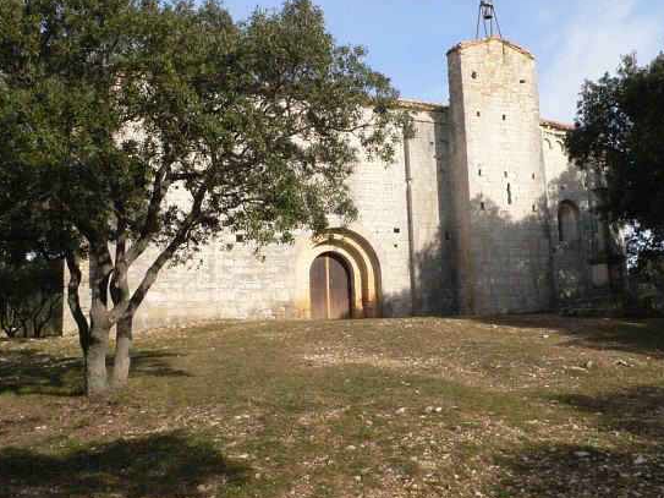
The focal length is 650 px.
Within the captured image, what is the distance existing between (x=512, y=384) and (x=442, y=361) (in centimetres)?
260

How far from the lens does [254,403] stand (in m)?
11.3

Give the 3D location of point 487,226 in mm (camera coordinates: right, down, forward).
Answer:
(6454, -915, 26773)

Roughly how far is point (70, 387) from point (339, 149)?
287 inches

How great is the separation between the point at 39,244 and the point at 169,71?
4134 millimetres

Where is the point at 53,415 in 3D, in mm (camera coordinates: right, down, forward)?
(-4776, 2857, 11603)

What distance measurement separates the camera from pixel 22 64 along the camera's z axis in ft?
36.5

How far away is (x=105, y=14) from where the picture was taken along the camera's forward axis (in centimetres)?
1087

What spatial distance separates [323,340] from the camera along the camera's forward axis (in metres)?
18.1

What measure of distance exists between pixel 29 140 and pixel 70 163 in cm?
60

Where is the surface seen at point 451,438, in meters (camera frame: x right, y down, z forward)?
(1.65, 2.61, 8.94)

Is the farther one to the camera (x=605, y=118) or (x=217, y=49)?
(x=605, y=118)

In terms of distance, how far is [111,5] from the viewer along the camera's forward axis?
1099 cm

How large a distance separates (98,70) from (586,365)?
10986 millimetres

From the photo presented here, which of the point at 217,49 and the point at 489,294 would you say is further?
the point at 489,294

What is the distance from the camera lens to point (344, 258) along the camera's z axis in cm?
2742

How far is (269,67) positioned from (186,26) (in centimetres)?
158

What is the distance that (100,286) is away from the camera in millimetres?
12449

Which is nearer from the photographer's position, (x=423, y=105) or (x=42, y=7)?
(x=42, y=7)

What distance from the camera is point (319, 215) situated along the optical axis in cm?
1302

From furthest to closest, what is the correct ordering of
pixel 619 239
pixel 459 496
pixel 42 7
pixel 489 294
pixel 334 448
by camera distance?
1. pixel 619 239
2. pixel 489 294
3. pixel 42 7
4. pixel 334 448
5. pixel 459 496

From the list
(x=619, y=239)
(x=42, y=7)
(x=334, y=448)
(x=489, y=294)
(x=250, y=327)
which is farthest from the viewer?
(x=619, y=239)

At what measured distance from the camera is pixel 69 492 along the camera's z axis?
8.24 m
